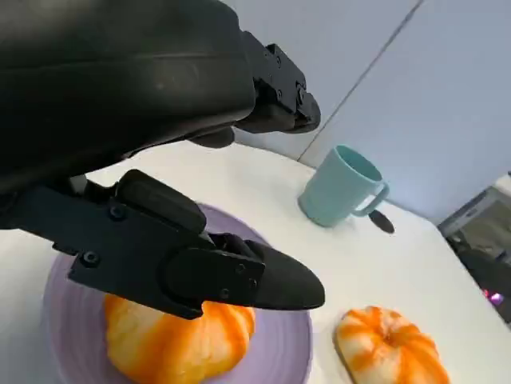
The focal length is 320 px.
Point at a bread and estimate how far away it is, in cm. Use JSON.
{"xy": [180, 340], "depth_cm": 18.0}
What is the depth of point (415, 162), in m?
0.58
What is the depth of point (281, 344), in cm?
25.9
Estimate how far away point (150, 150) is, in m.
0.38
